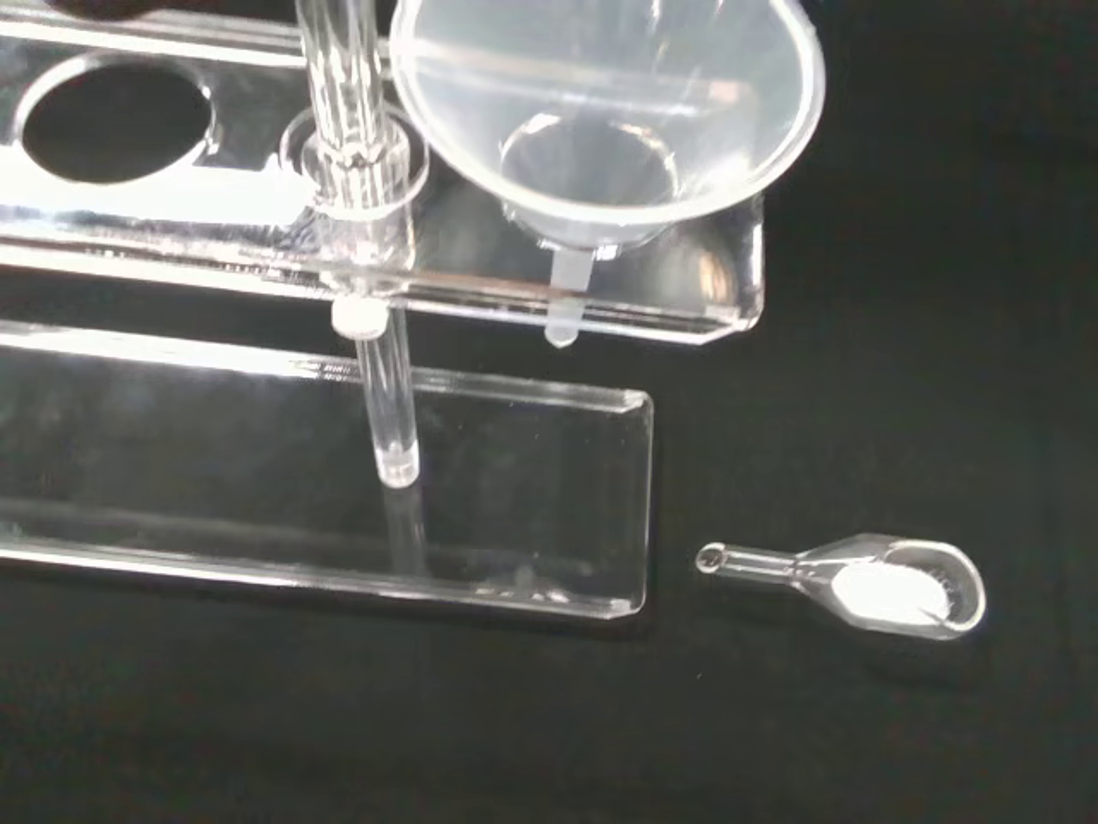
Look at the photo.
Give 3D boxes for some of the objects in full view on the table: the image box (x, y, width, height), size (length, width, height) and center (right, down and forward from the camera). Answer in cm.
glass weighing scoop: [695, 536, 291, 104], [10.5, 3.2, 1.7], [11.1, 6.5, 40.0] cm

